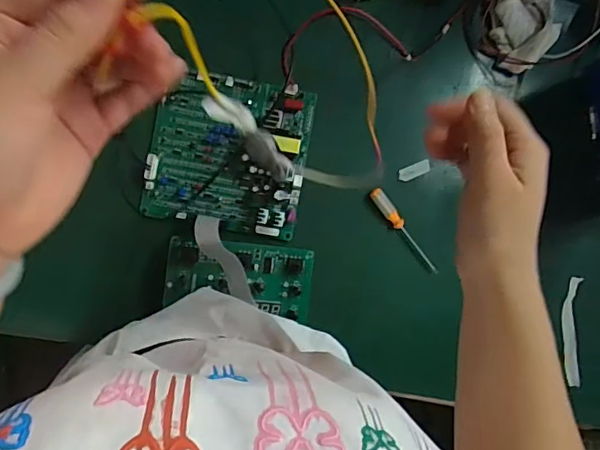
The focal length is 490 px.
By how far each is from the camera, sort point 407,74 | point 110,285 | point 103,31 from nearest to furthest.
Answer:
point 103,31 → point 110,285 → point 407,74

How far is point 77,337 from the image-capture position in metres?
0.540

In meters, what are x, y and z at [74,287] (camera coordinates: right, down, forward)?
(-0.247, 0.068, 0.540)

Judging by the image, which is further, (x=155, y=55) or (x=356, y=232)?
(x=356, y=232)

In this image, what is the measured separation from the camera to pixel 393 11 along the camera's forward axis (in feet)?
1.937

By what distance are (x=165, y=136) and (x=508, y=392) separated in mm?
436

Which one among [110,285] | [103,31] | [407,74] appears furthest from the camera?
[407,74]

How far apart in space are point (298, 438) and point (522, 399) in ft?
0.537

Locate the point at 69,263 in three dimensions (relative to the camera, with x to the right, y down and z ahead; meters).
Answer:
(-0.250, 0.042, 0.537)

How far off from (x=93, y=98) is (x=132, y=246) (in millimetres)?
334

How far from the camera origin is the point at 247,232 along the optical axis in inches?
23.05

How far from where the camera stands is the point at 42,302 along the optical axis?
527 millimetres

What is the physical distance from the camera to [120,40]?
198 mm

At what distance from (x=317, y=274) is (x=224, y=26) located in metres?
0.320

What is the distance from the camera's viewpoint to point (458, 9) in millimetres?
605

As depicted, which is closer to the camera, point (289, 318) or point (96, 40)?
point (96, 40)

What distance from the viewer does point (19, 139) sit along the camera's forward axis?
18.7 centimetres

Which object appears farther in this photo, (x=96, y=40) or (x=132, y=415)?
(x=132, y=415)

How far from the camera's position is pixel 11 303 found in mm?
512

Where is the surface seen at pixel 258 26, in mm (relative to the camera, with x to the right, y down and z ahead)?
(-50, -239, 596)

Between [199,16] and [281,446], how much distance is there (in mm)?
518

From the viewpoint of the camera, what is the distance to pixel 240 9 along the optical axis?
1.936 feet

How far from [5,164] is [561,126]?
26.56 inches
